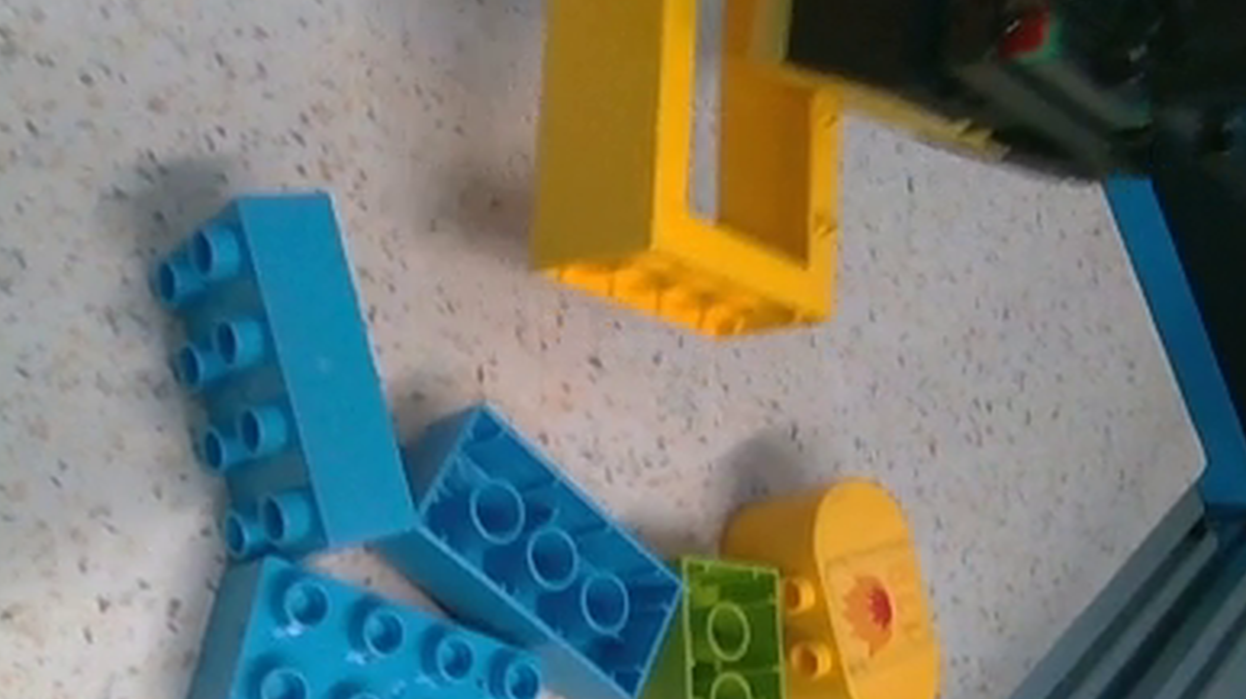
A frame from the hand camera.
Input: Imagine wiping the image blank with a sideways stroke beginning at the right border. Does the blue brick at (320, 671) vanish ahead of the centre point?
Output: No
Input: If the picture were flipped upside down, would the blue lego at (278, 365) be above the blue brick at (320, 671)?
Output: No
